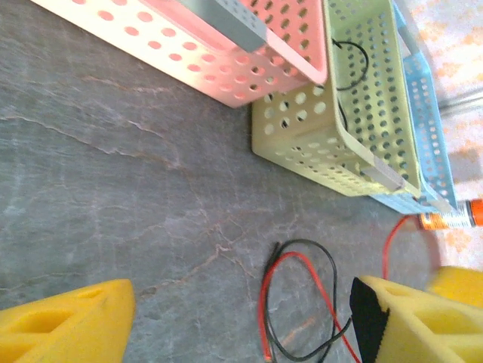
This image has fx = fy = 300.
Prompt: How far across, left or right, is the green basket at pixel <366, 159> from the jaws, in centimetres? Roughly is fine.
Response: 9 cm to the right.

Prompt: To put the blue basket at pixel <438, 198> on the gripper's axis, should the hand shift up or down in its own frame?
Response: Move the gripper down.

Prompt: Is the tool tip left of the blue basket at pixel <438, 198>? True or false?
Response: True.

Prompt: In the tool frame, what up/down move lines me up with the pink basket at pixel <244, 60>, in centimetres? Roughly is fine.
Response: It's 6 cm up in the gripper's frame.

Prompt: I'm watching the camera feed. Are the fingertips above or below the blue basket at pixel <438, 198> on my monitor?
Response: In the camera image, the fingertips are below the blue basket at pixel <438, 198>.

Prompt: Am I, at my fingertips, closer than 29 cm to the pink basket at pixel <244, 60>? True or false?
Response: True.

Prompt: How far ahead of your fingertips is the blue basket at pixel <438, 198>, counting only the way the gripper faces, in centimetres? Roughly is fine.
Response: About 27 cm along the axis.

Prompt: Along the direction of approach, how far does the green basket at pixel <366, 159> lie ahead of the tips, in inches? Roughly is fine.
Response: Looks like 5 in.

